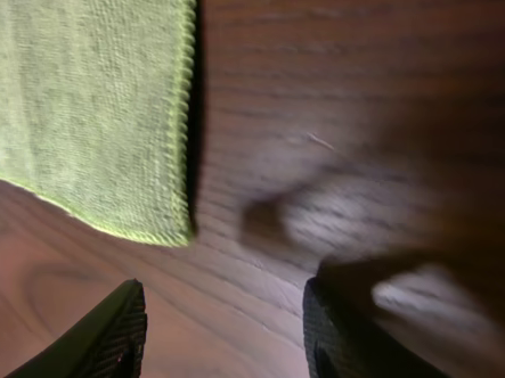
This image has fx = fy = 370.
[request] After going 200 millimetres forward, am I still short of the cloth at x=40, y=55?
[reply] nope
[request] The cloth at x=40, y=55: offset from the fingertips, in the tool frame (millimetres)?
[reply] 72 millimetres to the left, 52 millimetres up and 80 millimetres forward
